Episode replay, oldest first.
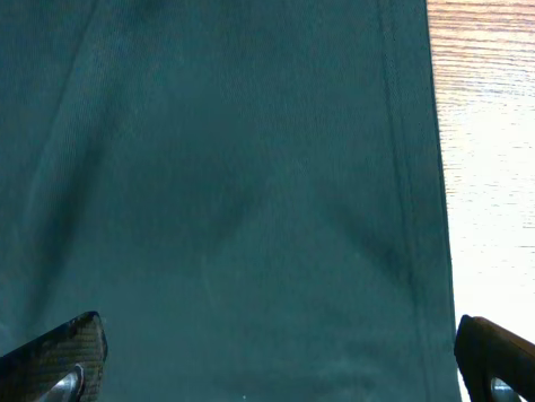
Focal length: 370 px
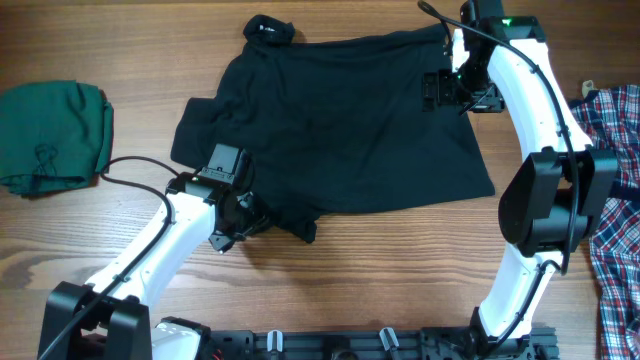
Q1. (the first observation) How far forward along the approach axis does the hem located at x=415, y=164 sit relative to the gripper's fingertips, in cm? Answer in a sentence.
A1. The approach-axis offset between the TCP and the hem located at x=415, y=164 is 10.0 cm.

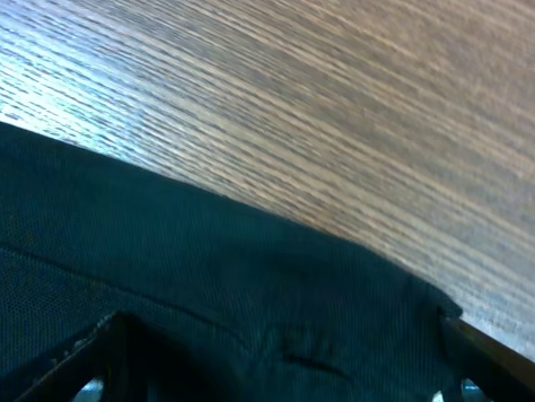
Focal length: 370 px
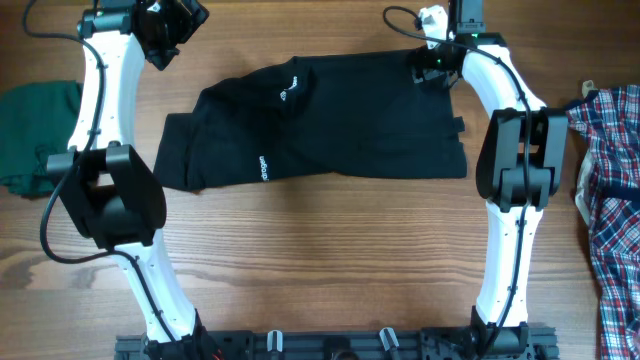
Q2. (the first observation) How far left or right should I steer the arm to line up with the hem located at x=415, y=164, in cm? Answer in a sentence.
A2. The lateral shift required before the jaws line up with the hem located at x=415, y=164 is 6.2 cm right.

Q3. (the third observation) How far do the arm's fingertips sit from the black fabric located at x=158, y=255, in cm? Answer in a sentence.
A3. The black fabric located at x=158, y=255 is located 4.1 cm from the end effector's fingertips.

